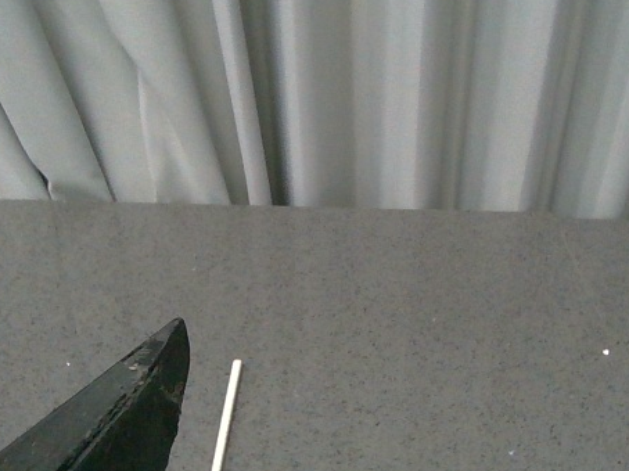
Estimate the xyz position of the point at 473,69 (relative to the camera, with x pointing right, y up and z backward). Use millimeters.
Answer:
(184, 193, -621)

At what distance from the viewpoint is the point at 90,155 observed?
73.0cm

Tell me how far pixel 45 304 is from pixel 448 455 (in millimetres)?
412

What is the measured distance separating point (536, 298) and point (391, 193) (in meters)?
0.244

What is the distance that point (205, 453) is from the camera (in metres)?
0.414

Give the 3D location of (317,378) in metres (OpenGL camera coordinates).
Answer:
(0.004, -0.119, -0.466)

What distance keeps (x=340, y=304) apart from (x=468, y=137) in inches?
10.99

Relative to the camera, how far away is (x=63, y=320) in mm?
548

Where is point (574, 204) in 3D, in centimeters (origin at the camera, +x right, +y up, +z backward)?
(34.1, 4.1, -69.8)

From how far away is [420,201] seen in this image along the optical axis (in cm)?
69.7

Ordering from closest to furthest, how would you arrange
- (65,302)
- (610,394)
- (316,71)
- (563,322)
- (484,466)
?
1. (484,466)
2. (610,394)
3. (563,322)
4. (65,302)
5. (316,71)

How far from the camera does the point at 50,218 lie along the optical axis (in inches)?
28.05

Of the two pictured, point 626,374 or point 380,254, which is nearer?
point 626,374

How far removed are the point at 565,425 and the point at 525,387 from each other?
0.043 m

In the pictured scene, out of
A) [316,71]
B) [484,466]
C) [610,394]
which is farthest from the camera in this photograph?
[316,71]

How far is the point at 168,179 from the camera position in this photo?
0.713 metres

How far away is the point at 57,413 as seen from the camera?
0.077 meters

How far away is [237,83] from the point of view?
613mm

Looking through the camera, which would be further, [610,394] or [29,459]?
[610,394]

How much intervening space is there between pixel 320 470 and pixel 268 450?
42mm

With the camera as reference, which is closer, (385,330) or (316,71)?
(385,330)

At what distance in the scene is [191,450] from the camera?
417 millimetres

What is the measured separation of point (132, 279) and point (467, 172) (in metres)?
0.418
